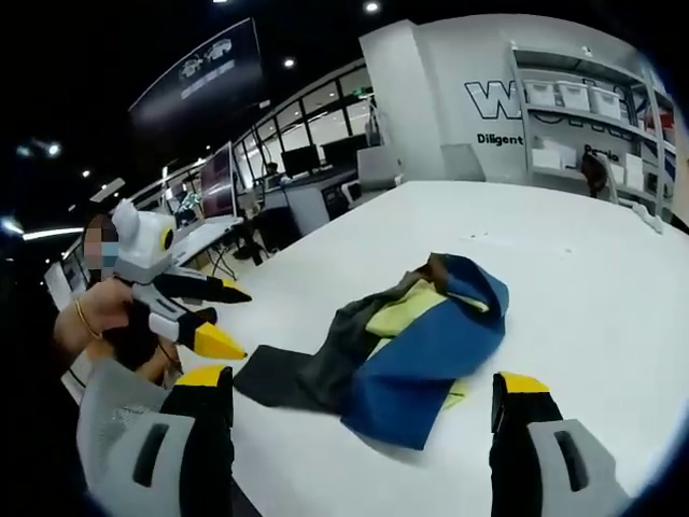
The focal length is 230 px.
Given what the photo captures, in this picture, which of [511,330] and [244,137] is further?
[244,137]

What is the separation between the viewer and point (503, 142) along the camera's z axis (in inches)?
70.31

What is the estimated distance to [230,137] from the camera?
4.565 metres

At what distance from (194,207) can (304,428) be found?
4237 millimetres

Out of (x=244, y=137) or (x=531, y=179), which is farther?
(x=244, y=137)

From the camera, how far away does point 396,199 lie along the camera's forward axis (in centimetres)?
85.1

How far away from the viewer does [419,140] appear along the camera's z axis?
213.0 centimetres

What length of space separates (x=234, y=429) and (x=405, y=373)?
0.219 metres

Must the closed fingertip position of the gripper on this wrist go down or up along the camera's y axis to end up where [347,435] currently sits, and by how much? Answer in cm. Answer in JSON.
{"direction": "down", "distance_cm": 10.8}

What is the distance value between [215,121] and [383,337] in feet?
18.726

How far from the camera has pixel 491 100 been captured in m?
1.590

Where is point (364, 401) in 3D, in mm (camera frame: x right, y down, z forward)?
(6, 113, 172)

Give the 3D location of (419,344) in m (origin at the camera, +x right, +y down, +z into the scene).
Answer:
(0.059, 0.071, 0.203)

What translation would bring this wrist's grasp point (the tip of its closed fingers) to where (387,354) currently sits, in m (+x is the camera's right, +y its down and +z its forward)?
(0.016, 0.024, 0.073)

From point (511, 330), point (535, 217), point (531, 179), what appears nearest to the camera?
point (511, 330)

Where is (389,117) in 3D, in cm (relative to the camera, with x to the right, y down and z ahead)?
(36.0, -174.1, 215.6)

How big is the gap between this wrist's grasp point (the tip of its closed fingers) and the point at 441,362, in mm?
98

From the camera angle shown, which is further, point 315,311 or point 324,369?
point 315,311

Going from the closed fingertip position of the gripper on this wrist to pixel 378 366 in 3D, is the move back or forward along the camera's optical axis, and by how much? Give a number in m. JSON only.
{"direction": "forward", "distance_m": 0.062}

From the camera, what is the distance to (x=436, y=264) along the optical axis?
0.265m

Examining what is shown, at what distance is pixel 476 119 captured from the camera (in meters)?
1.825

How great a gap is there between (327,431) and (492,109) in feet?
9.194

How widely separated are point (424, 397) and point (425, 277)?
204mm

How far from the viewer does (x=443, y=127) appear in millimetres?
2020

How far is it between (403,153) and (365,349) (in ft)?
8.381

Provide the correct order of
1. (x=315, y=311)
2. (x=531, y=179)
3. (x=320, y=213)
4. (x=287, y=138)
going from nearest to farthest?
(x=315, y=311) → (x=531, y=179) → (x=320, y=213) → (x=287, y=138)

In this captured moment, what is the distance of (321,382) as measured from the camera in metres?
0.229
